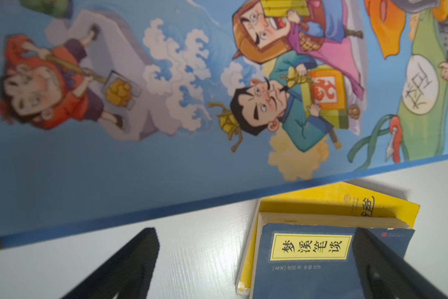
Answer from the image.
Question: After spinning the image half a turn, is the navy book at pixel (x=304, y=276) on the right-hand side?
Answer: no

Question: Cropping away the lower part of the picture bit by bit, which of the navy book at pixel (x=304, y=276) or the yellow book at pixel (x=337, y=199) is the last to remain?
Answer: the yellow book

Question: If the image is read out row by row starting from the top, is the navy book at pixel (x=304, y=276) reached after the yellow book at pixel (x=337, y=199)?
Answer: yes

Question: A hand reaching in from which edge of the photo is more likely to knock the navy book at pixel (x=304, y=276), right or left?
Answer: right

Question: From the viewpoint of someone looking out from the camera, is the yellow book at pixel (x=337, y=199) on their right or left?
Answer: right

